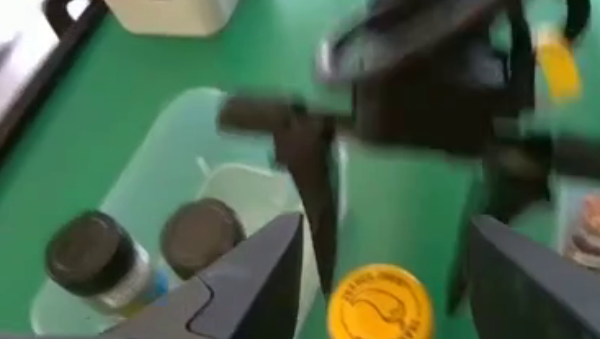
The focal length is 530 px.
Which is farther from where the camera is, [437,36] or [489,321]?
[437,36]

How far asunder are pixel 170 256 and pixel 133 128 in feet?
0.818

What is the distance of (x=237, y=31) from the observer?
21.95 inches

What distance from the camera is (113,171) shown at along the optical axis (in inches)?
18.53

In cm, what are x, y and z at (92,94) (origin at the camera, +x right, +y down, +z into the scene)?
(-20.7, -7.6, 53.8)

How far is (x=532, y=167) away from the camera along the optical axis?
0.753 feet

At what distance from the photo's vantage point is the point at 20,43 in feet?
6.850

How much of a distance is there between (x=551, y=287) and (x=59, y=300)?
314mm

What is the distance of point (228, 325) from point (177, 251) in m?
0.226

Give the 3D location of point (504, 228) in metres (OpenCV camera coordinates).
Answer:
(0.037, 0.011, 0.095)

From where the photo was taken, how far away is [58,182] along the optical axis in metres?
0.474

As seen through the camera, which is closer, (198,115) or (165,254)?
(165,254)

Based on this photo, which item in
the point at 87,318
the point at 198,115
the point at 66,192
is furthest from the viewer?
the point at 66,192

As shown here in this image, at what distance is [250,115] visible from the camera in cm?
23.6

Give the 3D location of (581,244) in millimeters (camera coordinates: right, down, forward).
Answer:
(169, 45, 310)

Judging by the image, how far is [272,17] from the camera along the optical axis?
1.847 ft

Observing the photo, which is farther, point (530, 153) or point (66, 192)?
point (66, 192)

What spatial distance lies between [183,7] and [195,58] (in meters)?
0.051

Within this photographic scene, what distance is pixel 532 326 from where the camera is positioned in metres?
0.073

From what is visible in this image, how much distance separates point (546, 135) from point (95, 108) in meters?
0.427

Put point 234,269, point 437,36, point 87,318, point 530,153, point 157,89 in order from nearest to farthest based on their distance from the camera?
point 234,269
point 437,36
point 530,153
point 87,318
point 157,89

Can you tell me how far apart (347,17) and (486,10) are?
15.17 inches

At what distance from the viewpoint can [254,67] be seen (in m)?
0.520
